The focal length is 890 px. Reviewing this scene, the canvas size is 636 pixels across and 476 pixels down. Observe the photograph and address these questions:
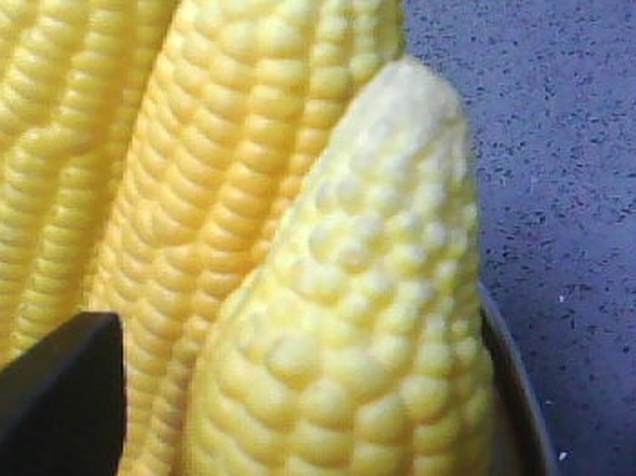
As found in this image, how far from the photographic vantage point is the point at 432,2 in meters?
0.39

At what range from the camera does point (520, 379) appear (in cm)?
14.9

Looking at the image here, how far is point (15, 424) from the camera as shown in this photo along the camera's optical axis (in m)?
0.09

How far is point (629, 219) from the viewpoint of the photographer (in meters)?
0.31

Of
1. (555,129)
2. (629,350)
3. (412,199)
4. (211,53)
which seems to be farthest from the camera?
(555,129)

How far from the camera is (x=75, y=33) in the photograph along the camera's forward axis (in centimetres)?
14.7

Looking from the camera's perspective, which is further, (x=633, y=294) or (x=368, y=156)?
(x=633, y=294)

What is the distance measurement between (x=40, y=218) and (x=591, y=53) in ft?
0.86

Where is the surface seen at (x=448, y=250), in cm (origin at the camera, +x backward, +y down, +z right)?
(-10.5, 0.2, 1.5)

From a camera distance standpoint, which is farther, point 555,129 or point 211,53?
point 555,129

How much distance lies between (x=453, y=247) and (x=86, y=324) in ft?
0.15

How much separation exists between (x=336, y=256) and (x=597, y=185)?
0.795 ft

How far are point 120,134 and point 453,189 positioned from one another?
0.243 ft

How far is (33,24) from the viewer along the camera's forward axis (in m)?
0.15

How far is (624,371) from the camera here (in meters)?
0.29

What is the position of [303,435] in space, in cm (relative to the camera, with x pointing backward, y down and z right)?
(-10.6, 2.3, -0.2)

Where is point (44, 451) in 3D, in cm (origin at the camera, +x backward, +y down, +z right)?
(-9.6, 2.1, -2.7)

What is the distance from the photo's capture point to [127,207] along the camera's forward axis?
145 millimetres

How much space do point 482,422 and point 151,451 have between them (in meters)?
0.06

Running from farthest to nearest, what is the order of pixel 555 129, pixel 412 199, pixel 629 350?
1. pixel 555 129
2. pixel 629 350
3. pixel 412 199

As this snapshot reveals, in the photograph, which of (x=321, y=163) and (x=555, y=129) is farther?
(x=555, y=129)

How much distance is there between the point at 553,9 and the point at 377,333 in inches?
12.06

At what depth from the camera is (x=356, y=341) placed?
10.3 centimetres
